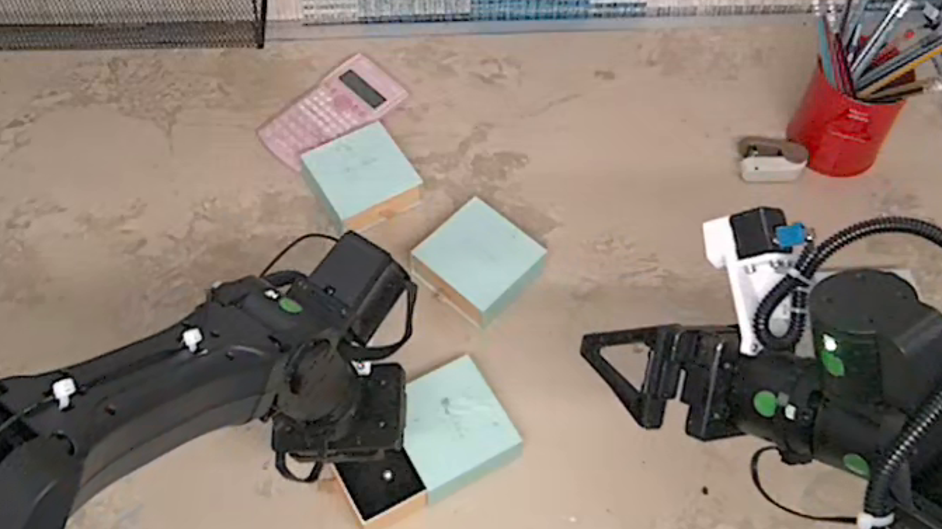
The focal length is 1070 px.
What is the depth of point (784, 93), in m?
1.17
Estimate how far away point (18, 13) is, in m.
1.24
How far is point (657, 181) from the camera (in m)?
1.10
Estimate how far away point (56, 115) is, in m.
1.16
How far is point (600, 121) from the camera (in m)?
1.15
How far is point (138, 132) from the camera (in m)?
1.15
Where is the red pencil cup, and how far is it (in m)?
(838, 134), 1.039 m
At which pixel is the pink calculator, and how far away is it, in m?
(353, 96), 1.146 m
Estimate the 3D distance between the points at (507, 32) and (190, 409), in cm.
77.9
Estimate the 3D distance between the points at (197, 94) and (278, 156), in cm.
13.8
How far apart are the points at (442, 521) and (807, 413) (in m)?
0.35
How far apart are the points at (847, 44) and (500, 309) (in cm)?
43.5
